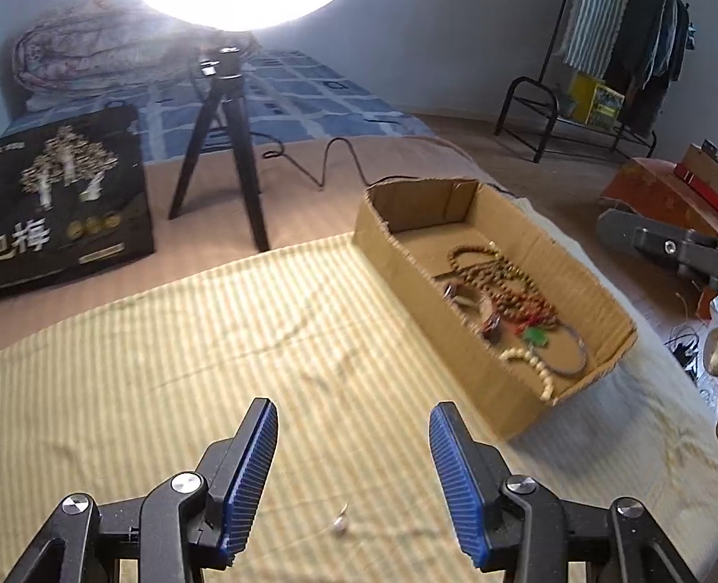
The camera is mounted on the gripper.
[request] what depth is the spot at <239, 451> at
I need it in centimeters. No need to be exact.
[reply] 9 cm
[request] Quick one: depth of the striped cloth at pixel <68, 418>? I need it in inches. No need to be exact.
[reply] 8 in
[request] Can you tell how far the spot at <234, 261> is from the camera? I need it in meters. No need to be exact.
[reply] 0.36 m
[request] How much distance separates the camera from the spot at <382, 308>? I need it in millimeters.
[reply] 338 mm
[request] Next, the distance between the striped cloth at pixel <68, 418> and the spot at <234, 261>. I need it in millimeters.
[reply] 213 mm
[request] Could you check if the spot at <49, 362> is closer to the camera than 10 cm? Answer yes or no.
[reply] no
